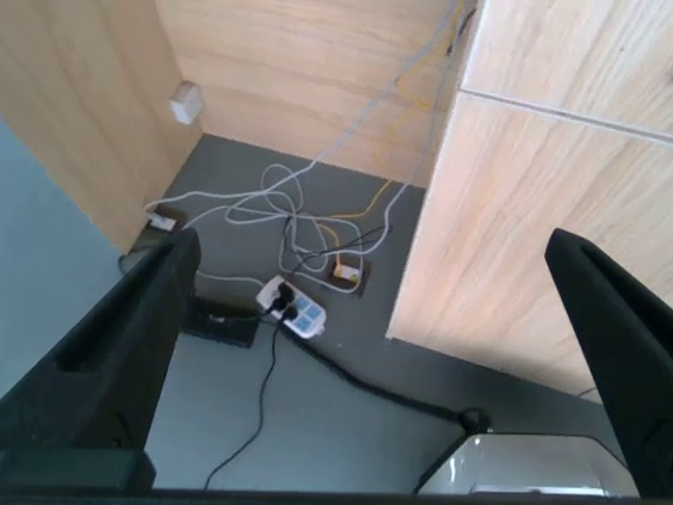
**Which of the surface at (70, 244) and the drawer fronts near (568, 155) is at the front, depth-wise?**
drawer fronts near (568, 155)

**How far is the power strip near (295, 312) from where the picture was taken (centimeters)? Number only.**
105.1

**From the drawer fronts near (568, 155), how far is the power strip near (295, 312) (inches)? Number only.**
28.3

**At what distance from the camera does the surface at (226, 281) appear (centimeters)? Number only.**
109.3

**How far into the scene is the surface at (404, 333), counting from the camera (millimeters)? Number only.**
954

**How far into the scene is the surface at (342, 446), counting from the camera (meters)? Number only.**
0.939

